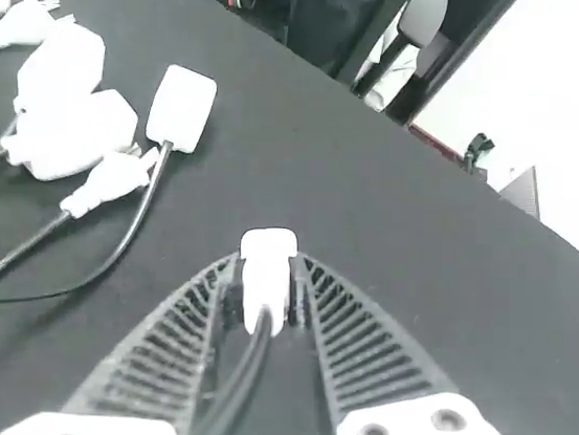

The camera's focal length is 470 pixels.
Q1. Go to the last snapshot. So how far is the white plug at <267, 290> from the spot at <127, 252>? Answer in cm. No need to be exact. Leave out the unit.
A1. 12

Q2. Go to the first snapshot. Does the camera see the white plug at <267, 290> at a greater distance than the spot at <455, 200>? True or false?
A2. False

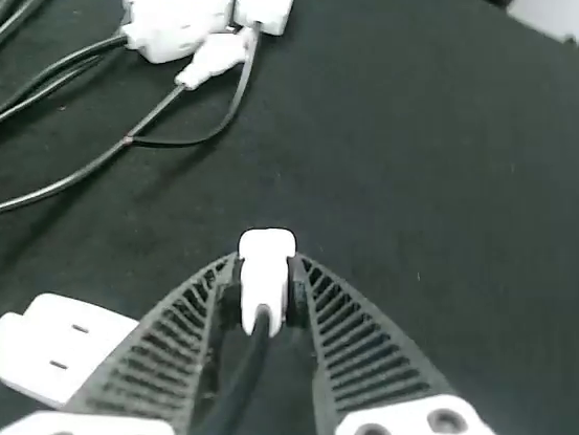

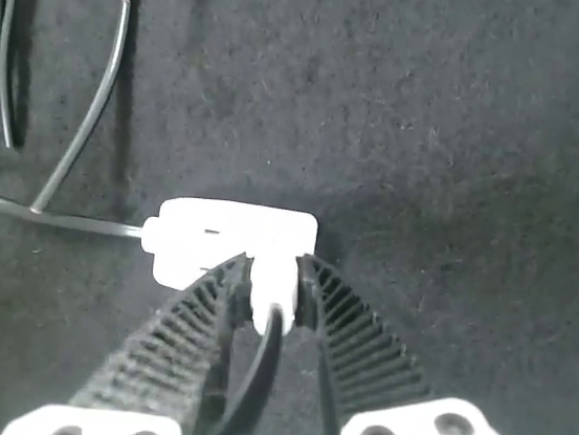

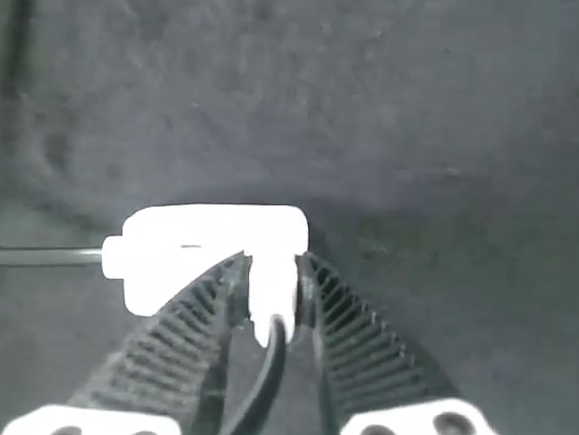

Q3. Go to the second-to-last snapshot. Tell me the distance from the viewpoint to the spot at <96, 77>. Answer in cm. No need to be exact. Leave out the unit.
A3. 17

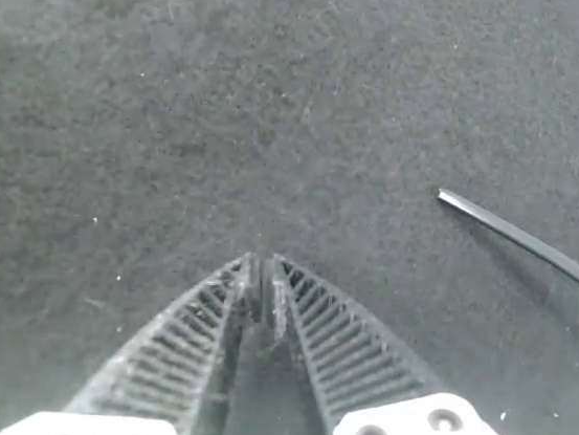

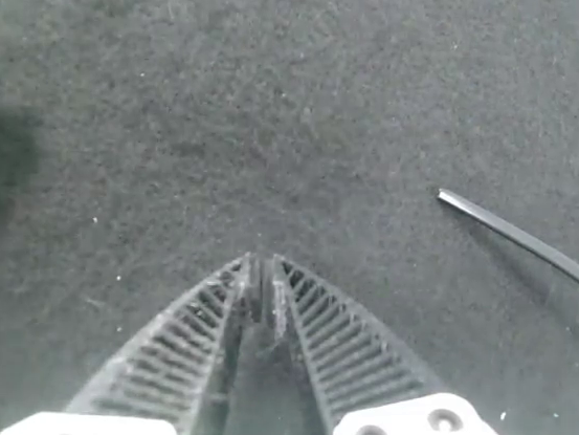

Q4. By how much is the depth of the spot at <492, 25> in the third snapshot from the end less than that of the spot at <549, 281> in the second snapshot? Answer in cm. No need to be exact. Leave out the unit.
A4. 11

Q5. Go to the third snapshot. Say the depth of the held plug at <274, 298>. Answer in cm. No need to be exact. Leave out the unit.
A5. 12

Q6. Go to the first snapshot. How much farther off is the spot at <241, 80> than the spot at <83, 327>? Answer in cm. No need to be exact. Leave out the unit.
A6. 15

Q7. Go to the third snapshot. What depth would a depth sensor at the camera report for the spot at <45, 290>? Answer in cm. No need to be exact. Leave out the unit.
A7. 18

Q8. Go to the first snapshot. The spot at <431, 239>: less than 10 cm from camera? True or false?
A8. False

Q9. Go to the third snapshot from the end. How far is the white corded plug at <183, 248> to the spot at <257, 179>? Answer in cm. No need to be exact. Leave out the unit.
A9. 3

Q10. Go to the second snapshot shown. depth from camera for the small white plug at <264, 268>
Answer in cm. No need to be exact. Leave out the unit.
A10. 13

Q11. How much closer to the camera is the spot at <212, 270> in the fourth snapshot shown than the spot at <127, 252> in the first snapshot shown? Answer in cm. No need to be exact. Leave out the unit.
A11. 10

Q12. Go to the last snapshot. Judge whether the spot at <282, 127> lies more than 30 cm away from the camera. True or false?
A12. False

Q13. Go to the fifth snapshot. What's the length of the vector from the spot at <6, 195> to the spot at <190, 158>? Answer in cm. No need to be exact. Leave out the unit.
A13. 5

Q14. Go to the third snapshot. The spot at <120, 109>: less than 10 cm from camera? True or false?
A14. False

